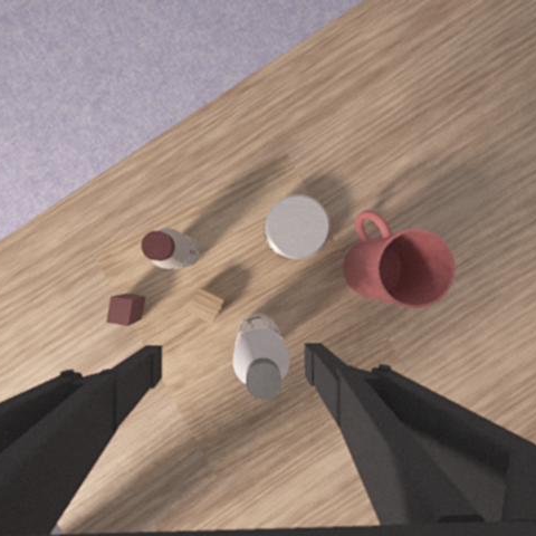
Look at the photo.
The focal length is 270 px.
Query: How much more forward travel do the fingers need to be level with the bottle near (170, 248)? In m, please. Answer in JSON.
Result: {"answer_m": 0.114}
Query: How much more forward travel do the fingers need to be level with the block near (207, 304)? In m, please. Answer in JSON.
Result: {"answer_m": 0.193}
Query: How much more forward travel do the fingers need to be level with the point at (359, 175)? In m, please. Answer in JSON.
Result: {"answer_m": 0.223}
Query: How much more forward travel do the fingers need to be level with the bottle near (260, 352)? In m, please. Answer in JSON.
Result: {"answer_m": 0.091}
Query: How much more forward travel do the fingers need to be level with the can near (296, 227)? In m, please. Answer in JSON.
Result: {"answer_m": 0.190}
